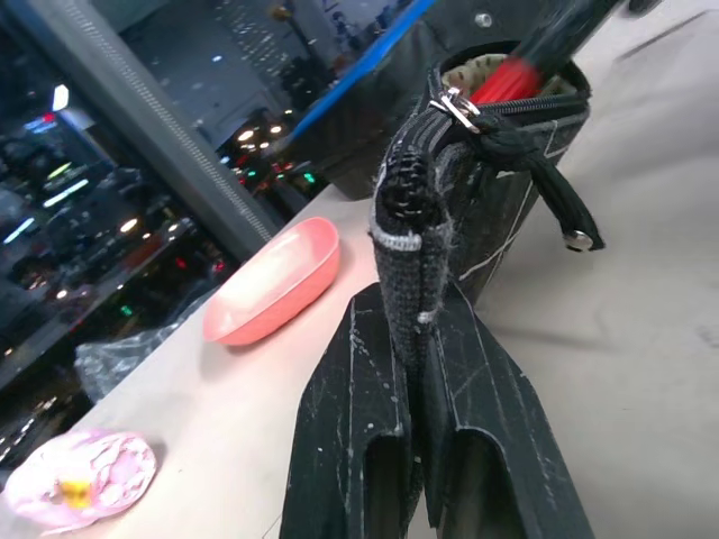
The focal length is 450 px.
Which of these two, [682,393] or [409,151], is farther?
[682,393]

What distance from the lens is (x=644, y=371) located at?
0.16 metres

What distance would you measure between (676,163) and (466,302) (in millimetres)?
215

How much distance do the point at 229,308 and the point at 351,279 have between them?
4.99 inches

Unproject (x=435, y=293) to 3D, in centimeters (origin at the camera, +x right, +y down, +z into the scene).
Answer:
(1.1, 0.4, 6.6)

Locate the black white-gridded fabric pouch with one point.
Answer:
(493, 179)

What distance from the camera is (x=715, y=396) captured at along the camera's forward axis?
13.6 centimetres

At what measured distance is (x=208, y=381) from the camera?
0.41m

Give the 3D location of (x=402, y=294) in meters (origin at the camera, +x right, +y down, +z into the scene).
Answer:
(0.007, 0.004, 0.065)

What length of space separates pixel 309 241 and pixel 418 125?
370mm

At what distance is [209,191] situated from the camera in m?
0.79

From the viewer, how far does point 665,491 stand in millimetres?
125

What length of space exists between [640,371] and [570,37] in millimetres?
115

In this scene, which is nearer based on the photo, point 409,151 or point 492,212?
point 409,151

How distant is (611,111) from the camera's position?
318mm

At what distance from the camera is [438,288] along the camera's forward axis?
0.215 ft

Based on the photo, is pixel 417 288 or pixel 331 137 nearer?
pixel 417 288

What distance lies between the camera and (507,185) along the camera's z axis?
0.349 ft
